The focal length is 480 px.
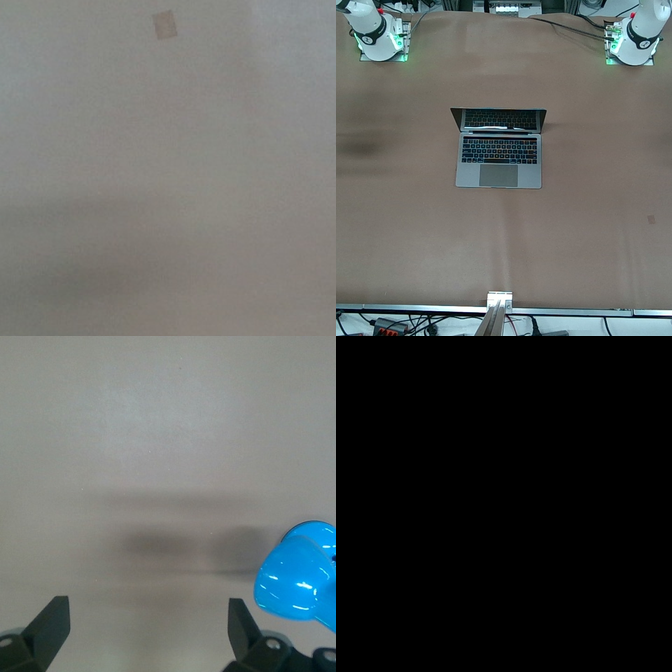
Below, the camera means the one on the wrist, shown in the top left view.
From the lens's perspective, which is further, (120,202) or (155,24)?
(120,202)

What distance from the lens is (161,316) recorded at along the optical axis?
23.97 inches

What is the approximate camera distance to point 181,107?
0.57m

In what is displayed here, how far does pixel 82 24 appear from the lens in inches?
22.21

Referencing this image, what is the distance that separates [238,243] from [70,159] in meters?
0.23

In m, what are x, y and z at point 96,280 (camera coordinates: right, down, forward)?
(-0.090, 0.143, 0.610)

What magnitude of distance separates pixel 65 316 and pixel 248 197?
0.922 feet

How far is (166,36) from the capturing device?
0.56m

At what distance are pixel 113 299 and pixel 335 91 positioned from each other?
0.37m

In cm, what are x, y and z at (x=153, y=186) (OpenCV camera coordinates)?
(-1.7, 2.3, 58.5)

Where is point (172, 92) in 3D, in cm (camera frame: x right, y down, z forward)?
(0.7, -8.8, 56.6)

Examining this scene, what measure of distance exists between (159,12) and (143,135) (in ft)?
0.46

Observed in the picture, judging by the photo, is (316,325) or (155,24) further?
(316,325)

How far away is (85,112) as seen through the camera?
57.9 cm

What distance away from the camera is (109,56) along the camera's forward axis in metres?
0.57

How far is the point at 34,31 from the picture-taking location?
1.873 ft

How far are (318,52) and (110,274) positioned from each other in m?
0.37

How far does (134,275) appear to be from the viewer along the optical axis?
1.982 feet

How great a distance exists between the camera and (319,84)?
0.55 meters

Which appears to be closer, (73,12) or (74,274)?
(73,12)

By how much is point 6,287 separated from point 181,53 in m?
0.37
